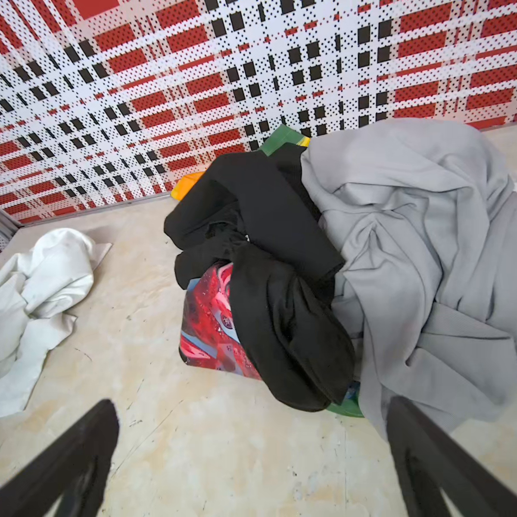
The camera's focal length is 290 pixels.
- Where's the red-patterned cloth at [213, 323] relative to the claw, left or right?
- Should be left.
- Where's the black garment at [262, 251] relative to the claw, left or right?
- Should be right.
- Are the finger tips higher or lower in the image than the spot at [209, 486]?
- The finger tips are higher in the image.
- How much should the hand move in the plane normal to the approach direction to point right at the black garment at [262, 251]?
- You'd move 1.0 centimeters to the right and 4.3 centimeters down.
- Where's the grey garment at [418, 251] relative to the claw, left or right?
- Should be right.
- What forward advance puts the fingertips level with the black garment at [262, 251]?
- Around 19.8 centimeters to go.
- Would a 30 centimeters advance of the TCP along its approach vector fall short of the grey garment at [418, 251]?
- no
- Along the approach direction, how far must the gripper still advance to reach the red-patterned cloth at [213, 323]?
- 18.2 centimeters.
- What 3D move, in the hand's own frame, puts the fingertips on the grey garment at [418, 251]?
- In gripper coordinates, the offset from the fingertips to the grey garment at [418, 251] is 14.5 centimeters to the right, 2.6 centimeters down and 16.3 centimeters forward.
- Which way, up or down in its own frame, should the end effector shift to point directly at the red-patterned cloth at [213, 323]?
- The gripper should go down.
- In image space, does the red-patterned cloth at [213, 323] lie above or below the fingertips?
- In the photo, the red-patterned cloth at [213, 323] is above the fingertips.
